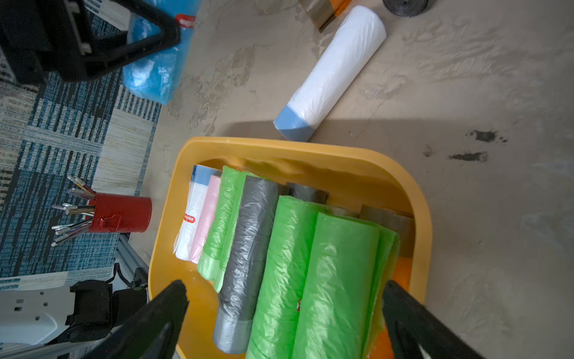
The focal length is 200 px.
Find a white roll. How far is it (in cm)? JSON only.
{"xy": [361, 34], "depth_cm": 20.8}
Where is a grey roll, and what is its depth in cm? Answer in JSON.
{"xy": [262, 191], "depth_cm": 18.9}
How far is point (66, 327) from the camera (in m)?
0.32
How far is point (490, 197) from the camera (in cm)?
15.5
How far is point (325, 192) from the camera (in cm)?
22.5
